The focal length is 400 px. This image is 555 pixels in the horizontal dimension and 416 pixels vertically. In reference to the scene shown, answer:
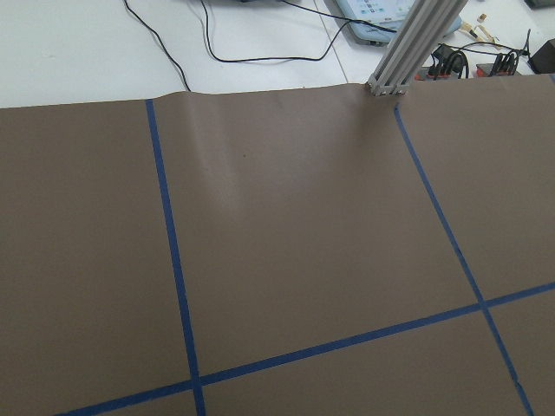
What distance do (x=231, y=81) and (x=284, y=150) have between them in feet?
0.837

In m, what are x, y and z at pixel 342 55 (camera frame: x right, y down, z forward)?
(0.141, -0.336, 0.872)

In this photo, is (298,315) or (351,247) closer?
(298,315)

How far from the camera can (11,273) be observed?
1.502 ft

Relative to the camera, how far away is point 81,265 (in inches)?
18.79

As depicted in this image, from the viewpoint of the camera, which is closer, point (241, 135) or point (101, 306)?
point (101, 306)

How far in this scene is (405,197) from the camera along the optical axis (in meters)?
0.616

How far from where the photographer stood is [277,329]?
19.36 inches

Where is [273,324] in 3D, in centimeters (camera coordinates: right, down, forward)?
(-0.5, 14.0, 49.4)

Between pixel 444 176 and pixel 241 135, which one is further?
pixel 444 176

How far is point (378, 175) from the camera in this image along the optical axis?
624 millimetres

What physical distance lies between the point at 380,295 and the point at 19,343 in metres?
0.429

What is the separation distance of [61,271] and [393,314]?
41.4 cm

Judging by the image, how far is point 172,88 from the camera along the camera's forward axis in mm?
743

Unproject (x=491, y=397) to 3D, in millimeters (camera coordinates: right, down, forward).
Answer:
(271, 238, 510)

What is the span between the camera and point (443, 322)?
54.0cm

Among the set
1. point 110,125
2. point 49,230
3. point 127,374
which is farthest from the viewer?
point 110,125

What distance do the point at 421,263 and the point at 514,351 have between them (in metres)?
0.167

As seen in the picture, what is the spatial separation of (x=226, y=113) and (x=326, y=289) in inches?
11.89

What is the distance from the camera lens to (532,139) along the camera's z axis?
730 millimetres

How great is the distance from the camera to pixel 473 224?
0.621m

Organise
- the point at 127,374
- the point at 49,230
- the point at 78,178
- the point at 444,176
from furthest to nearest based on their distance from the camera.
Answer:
the point at 444,176
the point at 78,178
the point at 49,230
the point at 127,374

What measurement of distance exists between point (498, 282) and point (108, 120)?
0.604m
